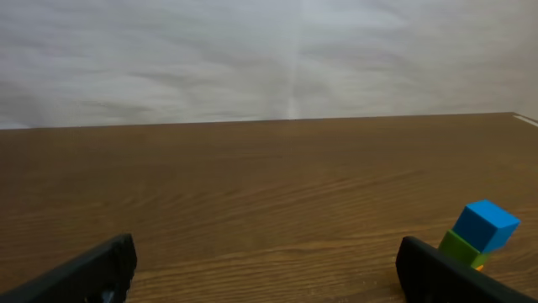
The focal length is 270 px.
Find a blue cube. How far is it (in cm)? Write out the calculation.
Position in the image: (486, 225)
Edge pixels: (472, 245), (498, 206)
Apparent size = √((498 − 472)² + (245 − 206)²) = 47 px
Actual size ≈ 3.8 cm
Depth = focal length × actual size ÷ apparent size = 270 × 3.8 ÷ 47 = 21.8 cm
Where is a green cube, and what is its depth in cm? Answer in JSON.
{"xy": [455, 247], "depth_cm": 23.3}
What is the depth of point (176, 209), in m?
0.369
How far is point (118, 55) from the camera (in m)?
0.518
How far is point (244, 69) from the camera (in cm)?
59.4
